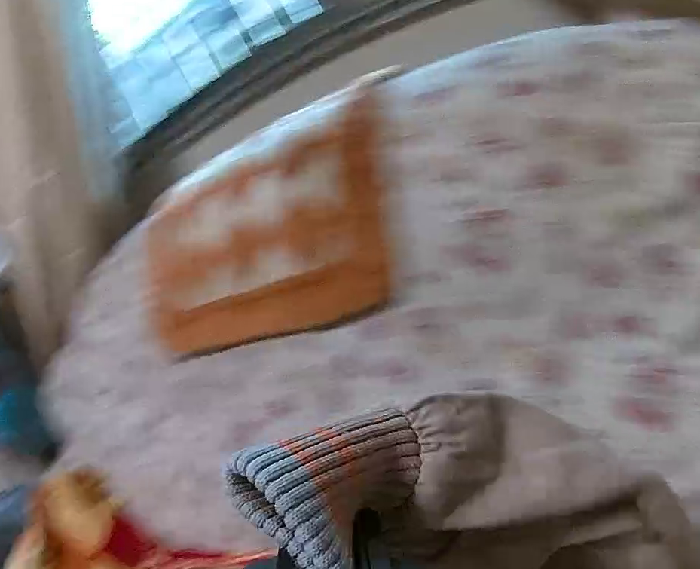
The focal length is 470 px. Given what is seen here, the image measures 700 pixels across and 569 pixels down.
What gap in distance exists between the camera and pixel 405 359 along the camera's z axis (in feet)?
1.627

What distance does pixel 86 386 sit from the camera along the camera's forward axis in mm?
845

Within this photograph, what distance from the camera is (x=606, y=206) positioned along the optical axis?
0.387 meters

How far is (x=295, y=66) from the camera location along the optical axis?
0.798 metres

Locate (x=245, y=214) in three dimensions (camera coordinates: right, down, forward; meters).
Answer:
(-0.127, -0.090, 0.569)

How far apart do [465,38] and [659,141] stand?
408mm

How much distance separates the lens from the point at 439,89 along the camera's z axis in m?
0.455

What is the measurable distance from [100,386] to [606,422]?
2.814ft

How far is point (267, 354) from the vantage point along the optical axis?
0.586 metres

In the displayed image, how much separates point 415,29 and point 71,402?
1003 mm

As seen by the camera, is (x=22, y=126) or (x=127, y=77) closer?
(x=22, y=126)

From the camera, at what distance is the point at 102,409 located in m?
0.816

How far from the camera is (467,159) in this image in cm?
44.4

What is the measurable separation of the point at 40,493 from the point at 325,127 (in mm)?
811

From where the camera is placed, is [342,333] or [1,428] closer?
[342,333]

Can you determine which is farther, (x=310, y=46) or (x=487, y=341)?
(x=310, y=46)

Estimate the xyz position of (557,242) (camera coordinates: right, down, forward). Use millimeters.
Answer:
(195, -49, 415)

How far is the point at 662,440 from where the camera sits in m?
0.341

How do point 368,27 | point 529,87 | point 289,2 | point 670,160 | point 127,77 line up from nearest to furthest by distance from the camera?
point 670,160 → point 529,87 → point 368,27 → point 289,2 → point 127,77

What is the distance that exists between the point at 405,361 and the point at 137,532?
0.586 meters

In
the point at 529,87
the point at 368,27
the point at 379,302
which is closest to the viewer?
the point at 529,87

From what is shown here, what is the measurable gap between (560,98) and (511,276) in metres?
0.188

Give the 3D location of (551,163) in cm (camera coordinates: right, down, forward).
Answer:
(18.8, -12.4, 40.7)
